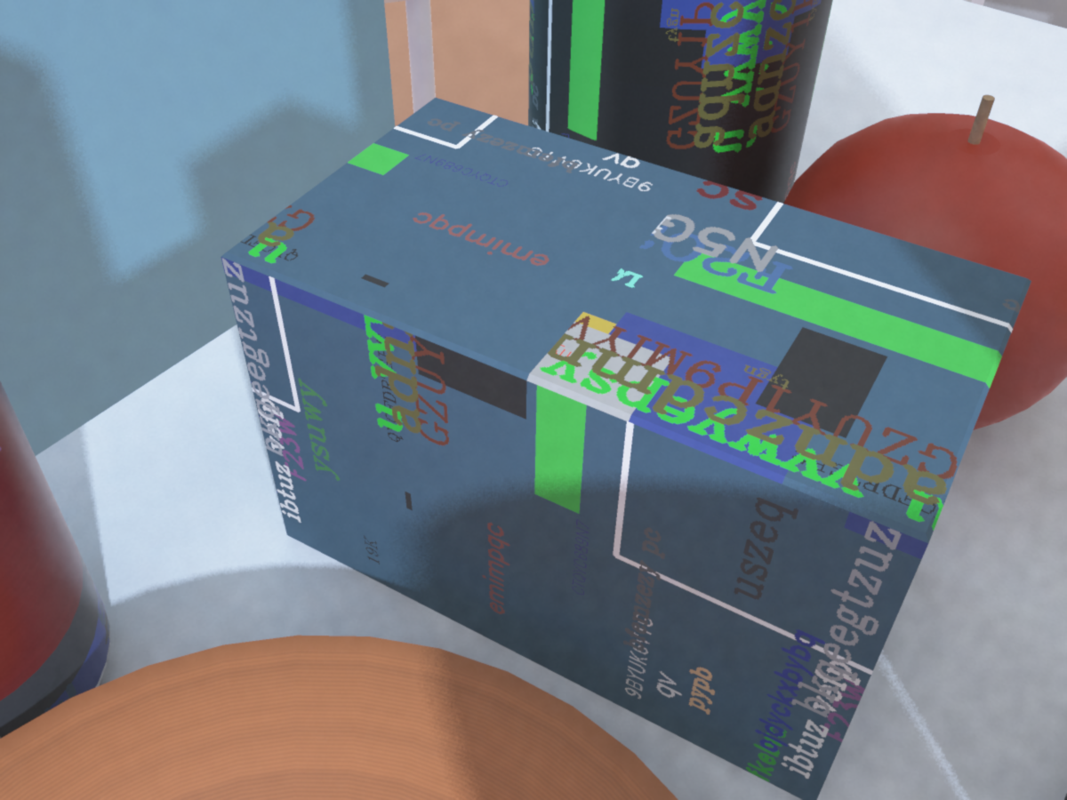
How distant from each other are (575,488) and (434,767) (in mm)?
57

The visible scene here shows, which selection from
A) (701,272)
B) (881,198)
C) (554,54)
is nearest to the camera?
(701,272)

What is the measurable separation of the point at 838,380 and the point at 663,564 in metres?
0.040

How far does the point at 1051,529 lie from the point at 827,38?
24.9 centimetres

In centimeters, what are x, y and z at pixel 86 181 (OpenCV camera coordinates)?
(-23.6, -11.5, 55.7)

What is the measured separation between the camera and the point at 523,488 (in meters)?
0.177

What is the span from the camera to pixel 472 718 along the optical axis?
0.604 ft

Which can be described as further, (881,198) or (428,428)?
(881,198)

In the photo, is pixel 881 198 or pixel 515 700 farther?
pixel 881 198

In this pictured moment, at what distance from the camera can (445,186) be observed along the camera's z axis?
0.196 m

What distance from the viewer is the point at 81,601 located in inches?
7.62

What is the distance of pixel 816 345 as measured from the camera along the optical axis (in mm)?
165

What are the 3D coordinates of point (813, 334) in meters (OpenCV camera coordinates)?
(0.044, -0.010, 0.167)

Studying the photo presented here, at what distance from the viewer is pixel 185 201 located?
2.022ft

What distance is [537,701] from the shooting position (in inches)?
7.20

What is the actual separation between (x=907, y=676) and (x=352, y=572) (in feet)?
0.382

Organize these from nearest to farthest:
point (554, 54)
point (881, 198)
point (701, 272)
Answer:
1. point (701, 272)
2. point (881, 198)
3. point (554, 54)

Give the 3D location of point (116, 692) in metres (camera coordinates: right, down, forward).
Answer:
(-0.073, 0.051, 0.183)

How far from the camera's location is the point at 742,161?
25.6cm

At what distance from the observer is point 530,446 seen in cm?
16.9

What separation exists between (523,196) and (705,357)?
2.07 inches
